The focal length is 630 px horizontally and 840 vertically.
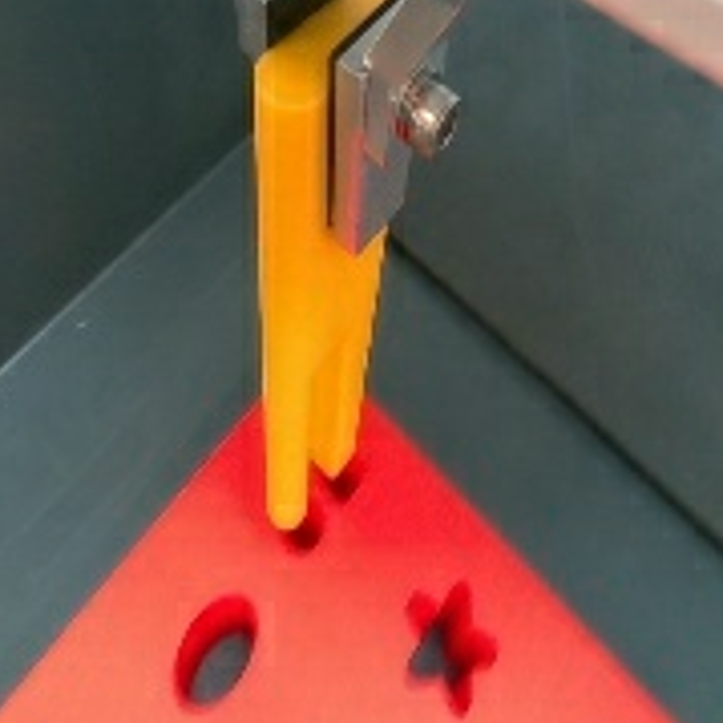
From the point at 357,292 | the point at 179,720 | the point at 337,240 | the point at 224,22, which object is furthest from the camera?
the point at 224,22

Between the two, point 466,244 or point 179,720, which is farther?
point 466,244

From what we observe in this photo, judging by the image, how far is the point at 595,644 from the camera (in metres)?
0.272

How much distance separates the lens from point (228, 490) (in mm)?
280

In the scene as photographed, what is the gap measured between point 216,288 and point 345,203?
25.1cm

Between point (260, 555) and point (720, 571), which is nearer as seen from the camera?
point (260, 555)

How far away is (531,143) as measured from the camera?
0.358 metres

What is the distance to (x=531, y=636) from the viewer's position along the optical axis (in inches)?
10.66

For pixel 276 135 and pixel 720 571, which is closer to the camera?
pixel 276 135

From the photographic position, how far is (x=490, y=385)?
373mm

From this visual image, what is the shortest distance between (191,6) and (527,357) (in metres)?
0.251

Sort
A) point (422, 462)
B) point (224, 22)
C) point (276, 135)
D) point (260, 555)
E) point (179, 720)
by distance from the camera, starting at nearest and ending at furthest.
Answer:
point (276, 135), point (179, 720), point (260, 555), point (422, 462), point (224, 22)

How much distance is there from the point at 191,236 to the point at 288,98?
28.5 centimetres

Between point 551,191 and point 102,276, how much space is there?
0.875 feet

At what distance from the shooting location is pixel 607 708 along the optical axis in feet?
0.862

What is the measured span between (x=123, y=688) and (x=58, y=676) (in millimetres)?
26

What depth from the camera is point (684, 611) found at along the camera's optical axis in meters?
0.333

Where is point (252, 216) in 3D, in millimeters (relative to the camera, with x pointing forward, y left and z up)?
(405, 72, 71)

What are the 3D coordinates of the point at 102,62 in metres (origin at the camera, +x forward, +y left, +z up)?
(0.325, 0.141, 0.123)

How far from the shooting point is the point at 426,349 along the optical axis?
0.378m

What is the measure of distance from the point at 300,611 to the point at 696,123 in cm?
26.0

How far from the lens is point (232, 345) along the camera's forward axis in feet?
1.198

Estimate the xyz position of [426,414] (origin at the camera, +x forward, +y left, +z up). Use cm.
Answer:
(36.1, -3.5, -2.2)
